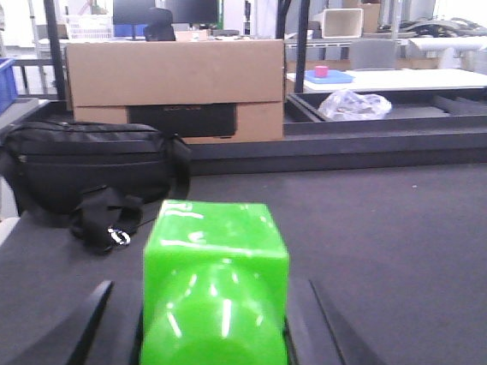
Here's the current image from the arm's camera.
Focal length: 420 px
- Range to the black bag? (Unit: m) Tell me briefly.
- 0.761 m, roughly.
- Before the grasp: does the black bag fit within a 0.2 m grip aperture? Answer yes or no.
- no
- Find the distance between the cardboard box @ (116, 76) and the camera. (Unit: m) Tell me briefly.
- Looks like 0.873 m.
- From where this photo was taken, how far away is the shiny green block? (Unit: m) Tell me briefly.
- It's 0.076 m away.
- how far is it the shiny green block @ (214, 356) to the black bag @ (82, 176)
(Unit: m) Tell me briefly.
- Somewhere around 0.722 m.
